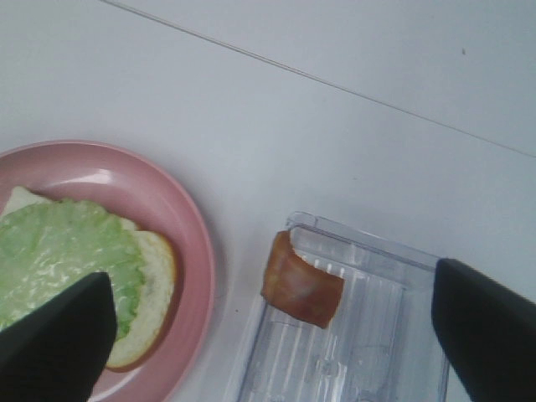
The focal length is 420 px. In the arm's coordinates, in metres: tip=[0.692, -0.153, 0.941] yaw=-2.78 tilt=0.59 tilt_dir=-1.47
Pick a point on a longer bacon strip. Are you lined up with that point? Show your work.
Longer bacon strip: pixel (306, 292)
Where the gripper would land: (218, 282)
Gap right in the image ~ 0.068 m
Gap up in the image ~ -0.009 m
Image right, in the arm's axes = (cos(yaw), sin(yaw)) = (cos(-2.78), sin(-2.78)) = (-0.935, -0.354)
Image up, in the arm's axes = (-sin(yaw), cos(yaw)) = (0.354, -0.935)
Move = gap right * image right + gap up * image up = 0.068 * (-0.935, -0.354) + (-0.009) * (0.354, -0.935) = (-0.067, -0.016) m
New position = tip + move = (0.692, -0.153) + (-0.067, -0.016) = (0.625, -0.169) m
Length of the move = sqrt((-0.067)**2 + (-0.016)**2) = 0.069 m
Lined up (within 0.02 m)? 0.069 >= 0.02, so no
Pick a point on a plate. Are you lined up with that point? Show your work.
Plate: pixel (103, 173)
Where the gripper would land: (218, 282)
Gap right in the image ~ -0.088 m
Gap up in the image ~ 0.083 m
Image right, in the arm's axes = (cos(yaw), sin(yaw)) = (cos(-2.78), sin(-2.78)) = (-0.935, -0.354)
Image up, in the arm's axes = (-sin(yaw), cos(yaw)) = (0.354, -0.935)
Move = gap right * image right + gap up * image up = -0.088 * (-0.935, -0.354) + 0.083 * (0.354, -0.935) = (0.112, -0.046) m
New position = tip + move = (0.692, -0.153) + (0.112, -0.046) = (0.804, -0.199) m
Length of the move = sqrt(0.112**2 + (-0.046)**2) = 0.121 m
Lined up (within 0.02 m)? 0.121 >= 0.02, so no
